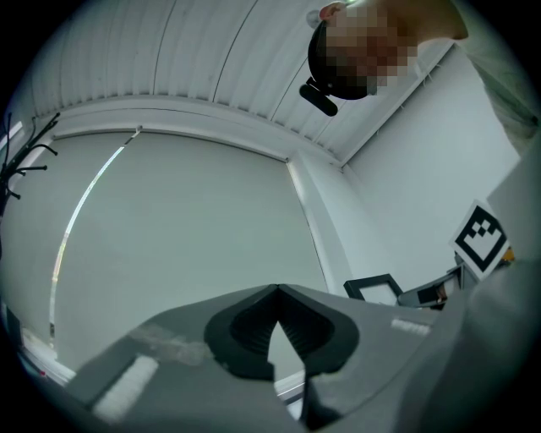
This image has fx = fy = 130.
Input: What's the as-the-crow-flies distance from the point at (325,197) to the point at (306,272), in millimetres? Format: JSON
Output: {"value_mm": 652}
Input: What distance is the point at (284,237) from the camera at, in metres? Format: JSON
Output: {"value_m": 0.892}
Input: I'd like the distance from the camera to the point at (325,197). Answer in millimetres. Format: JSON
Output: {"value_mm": 1060}
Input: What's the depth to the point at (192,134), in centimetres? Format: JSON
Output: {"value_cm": 101.3}
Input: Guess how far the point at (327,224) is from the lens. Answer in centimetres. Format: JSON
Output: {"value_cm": 93.6}
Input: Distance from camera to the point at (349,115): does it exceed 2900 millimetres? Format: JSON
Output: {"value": false}
